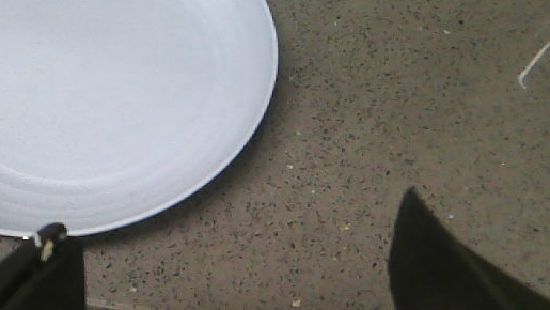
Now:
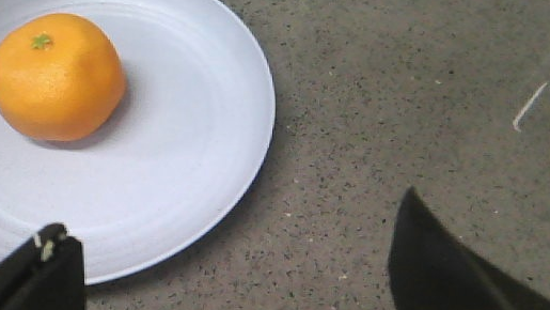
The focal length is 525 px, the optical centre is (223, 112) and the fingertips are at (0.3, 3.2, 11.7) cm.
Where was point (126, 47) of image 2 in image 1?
out of view
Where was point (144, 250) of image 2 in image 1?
[143, 201]
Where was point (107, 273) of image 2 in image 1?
[106, 223]
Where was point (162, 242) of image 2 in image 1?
[162, 193]
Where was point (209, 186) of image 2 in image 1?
[209, 138]
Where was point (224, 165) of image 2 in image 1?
[225, 117]
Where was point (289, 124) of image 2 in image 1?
[292, 75]
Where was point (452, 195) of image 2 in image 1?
[458, 146]
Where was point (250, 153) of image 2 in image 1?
[251, 105]
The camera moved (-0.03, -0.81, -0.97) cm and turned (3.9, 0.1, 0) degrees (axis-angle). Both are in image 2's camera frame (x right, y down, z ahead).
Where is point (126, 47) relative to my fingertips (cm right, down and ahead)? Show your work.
Match in image 1: out of view, so can't triangulate
Depth by eye ≈ 36.5 cm
Right of the camera = (x − centre x) × depth ÷ focal length = (126 − 223) × 36.5 ÷ 525 = -6.7 cm
Down from the camera = (y − centre y) × depth ÷ focal length = (47 − 112) × 36.5 ÷ 525 = -4.5 cm
Offset = (right, down, depth) − fingertips = (-6.7, -4.5, 36.5) − (0.3, 3.2, 11.7) = (-7.0, -7.7, 24.8) cm
Would the fingertips close on that exact spot? no
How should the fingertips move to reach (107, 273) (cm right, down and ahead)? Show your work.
Match in image 1: (106, 223)
Lens distortion: small, but the parallax is too slight for a reliable depth
Depth by eye ≈ 25.2 cm
Right of the camera = (x − centre x) × depth ÷ focal length = (107 − 223) × 25.2 ÷ 525 = -5.6 cm
Down from the camera = (y − centre y) × depth ÷ focal length = (273 − 112) × 25.2 ÷ 525 = 7.7 cm
Offset = (right, down, depth) − fingertips = (-5.6, 7.7, 25.2) − (0.3, 3.2, 11.7) = (-5.9, 4.5, 13.5) cm
Would the fingertips close on that exact spot? no
